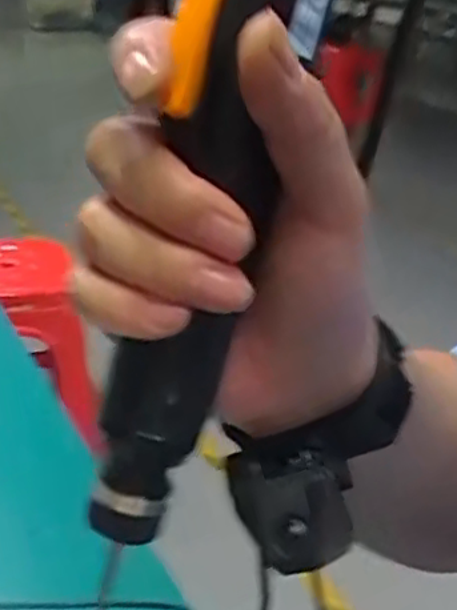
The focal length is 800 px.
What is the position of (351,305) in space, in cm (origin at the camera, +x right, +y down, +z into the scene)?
(3.6, 0.0, 23.5)

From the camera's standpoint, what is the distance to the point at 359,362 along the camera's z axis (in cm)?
25.5

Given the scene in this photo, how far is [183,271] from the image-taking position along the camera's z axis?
0.207 m

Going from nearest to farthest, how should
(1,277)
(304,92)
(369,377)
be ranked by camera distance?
(304,92), (369,377), (1,277)

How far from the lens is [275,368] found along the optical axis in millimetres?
240

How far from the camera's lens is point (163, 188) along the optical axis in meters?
0.207

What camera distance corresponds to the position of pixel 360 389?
262mm

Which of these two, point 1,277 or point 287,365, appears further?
point 1,277

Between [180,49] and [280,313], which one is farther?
[280,313]

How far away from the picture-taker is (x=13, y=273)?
152.4 centimetres

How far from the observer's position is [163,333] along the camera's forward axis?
0.699 ft

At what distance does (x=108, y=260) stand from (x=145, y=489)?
0.230ft

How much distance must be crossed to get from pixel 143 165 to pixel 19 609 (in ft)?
0.966

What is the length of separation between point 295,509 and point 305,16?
0.464 ft

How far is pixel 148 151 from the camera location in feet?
0.691

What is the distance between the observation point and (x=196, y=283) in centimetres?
20.8

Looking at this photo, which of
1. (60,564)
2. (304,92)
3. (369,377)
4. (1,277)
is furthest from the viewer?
(1,277)

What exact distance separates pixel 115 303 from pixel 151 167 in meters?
0.037

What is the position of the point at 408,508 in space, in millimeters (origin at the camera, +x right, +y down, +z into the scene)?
(89, 100, 394)

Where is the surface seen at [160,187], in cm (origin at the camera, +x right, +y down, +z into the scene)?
(-1.8, -3.1, 20.7)

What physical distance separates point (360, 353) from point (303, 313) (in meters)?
0.034

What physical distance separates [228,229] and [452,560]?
27.1 centimetres

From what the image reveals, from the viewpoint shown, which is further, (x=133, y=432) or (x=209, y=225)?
(x=133, y=432)
